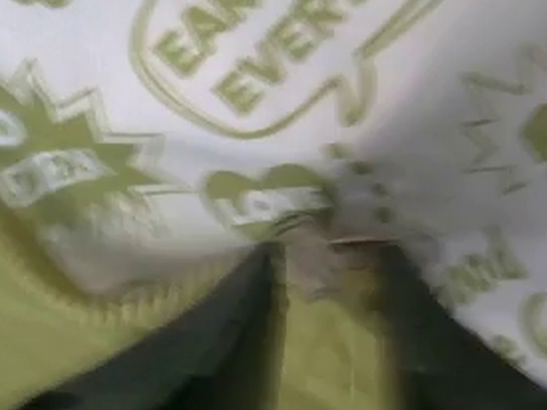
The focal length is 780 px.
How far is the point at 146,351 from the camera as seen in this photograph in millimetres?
95

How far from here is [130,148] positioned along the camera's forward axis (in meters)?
0.165

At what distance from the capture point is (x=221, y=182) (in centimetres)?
16.4

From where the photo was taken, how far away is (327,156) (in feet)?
0.495

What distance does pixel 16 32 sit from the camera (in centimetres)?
15.8

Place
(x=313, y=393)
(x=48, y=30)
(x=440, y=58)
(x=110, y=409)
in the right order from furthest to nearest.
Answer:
(x=313, y=393), (x=48, y=30), (x=440, y=58), (x=110, y=409)

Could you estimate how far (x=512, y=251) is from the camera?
14.9 cm

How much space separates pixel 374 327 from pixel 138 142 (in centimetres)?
6.4

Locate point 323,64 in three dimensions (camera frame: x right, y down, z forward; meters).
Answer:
(0.009, -0.025, 0.138)

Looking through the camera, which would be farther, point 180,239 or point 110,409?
point 180,239

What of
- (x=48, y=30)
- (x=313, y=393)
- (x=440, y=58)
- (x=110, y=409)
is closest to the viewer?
(x=110, y=409)

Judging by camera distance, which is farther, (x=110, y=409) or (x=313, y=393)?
(x=313, y=393)

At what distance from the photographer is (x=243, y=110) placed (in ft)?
0.491

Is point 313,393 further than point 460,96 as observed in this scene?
Yes

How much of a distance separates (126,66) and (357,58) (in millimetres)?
46

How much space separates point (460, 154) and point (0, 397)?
15.9cm

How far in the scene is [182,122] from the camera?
0.156 m

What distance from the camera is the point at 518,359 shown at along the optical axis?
0.525 ft

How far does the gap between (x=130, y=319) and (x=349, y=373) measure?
0.055 meters

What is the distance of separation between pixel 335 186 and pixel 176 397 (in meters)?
0.082

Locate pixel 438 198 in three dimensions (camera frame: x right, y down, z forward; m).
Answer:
(0.032, -0.001, 0.149)

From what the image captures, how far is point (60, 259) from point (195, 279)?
0.117ft

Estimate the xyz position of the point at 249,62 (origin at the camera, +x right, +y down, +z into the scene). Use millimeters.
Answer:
(-4, -26, 143)
